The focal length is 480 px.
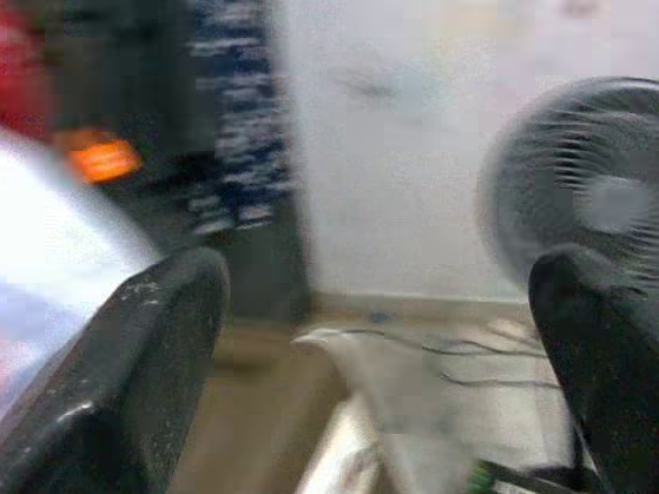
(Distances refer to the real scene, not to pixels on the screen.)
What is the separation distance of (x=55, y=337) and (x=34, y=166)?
13.1 cm

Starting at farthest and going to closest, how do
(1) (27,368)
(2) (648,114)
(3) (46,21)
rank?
(3) (46,21) > (2) (648,114) > (1) (27,368)

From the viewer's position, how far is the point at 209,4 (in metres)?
0.918

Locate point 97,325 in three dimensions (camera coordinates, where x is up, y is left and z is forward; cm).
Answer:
(-1.1, 3.2, 6.8)

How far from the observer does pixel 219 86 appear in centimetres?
91.0

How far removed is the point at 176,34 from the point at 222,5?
0.185 meters

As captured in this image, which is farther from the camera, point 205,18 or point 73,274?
point 205,18

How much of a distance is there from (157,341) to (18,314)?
0.210 metres

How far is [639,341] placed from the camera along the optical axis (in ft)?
0.210

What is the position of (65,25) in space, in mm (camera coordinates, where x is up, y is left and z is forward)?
(344, 409, 756)

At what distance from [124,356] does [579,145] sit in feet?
1.819

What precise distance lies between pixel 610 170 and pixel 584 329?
51.1 cm

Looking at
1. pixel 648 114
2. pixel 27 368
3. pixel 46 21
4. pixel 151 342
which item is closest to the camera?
pixel 151 342

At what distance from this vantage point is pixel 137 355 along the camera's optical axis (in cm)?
6.3

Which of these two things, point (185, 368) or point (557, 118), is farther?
point (557, 118)

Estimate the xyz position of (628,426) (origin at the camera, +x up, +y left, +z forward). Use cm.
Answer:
(-2.6, -4.3, 6.7)

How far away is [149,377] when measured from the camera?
0.065 meters

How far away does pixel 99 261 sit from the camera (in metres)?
0.303

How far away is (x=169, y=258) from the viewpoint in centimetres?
8.5

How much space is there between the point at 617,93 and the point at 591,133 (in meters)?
0.047

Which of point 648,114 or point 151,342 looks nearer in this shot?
point 151,342

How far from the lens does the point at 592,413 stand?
0.249 ft

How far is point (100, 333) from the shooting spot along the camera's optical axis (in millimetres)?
66
